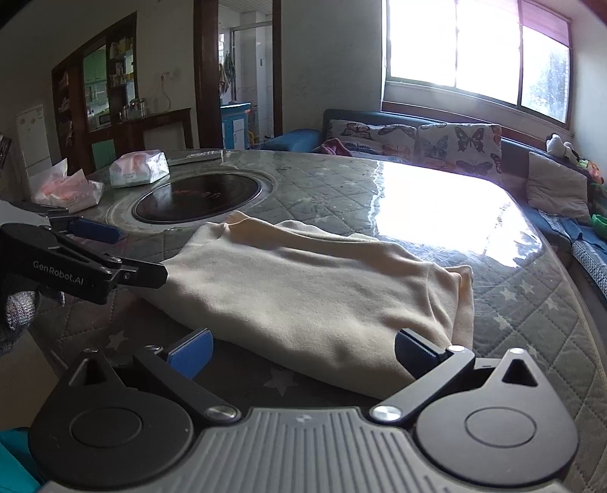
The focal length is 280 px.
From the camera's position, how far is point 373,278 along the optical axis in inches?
8.93

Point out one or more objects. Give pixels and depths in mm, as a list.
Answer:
- dark cabinet (99,95): 3311 mm
- garment (315,292): 213 mm

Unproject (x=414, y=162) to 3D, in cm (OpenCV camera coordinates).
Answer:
(72.5, -66.0, 167.6)

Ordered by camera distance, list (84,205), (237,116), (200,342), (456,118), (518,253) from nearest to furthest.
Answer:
(200,342) < (518,253) < (84,205) < (456,118) < (237,116)

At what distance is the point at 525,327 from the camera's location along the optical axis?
0.191 m

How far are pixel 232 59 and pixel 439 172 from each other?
14.131ft

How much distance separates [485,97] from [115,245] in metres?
3.029

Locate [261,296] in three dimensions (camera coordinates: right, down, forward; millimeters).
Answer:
(-32, 25, 207)

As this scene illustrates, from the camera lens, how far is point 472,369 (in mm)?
74

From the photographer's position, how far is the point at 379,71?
165.3 centimetres

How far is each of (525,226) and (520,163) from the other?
1.741 m

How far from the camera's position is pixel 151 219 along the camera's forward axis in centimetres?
38.2

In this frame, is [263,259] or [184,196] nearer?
[263,259]

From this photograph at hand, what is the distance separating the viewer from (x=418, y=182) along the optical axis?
19.76 inches

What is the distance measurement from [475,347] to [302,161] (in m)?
0.543

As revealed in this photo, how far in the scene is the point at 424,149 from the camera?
5.336 feet

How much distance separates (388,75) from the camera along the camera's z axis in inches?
86.93

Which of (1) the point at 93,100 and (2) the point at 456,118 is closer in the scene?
(2) the point at 456,118
